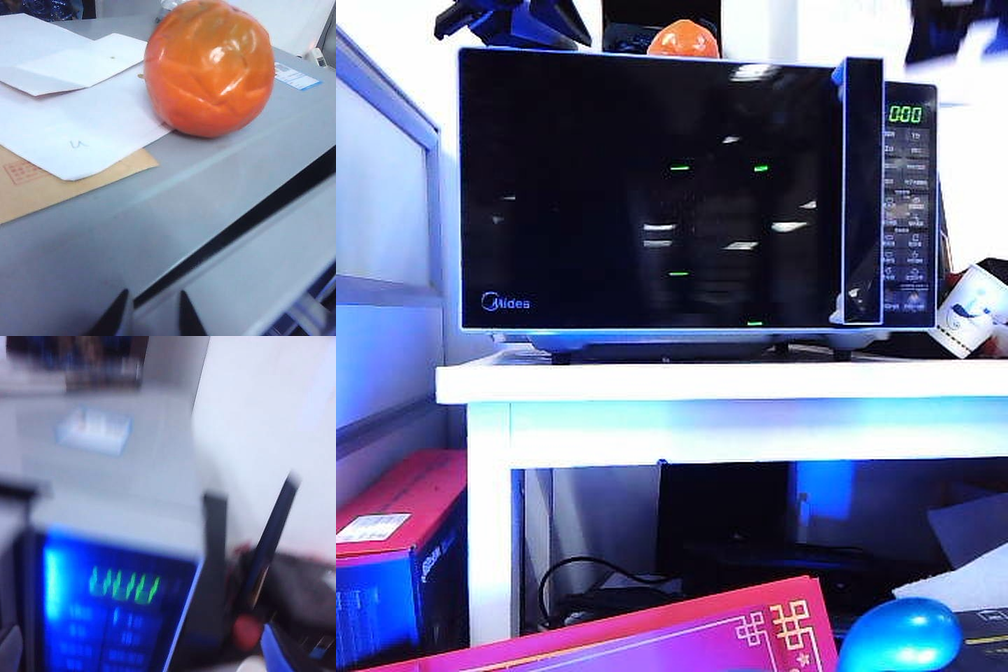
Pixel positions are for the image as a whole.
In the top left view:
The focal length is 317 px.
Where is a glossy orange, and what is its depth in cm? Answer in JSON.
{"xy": [208, 66], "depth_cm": 15.4}
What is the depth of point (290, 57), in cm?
36.3
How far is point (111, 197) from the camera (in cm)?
14.7
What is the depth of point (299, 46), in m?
0.87
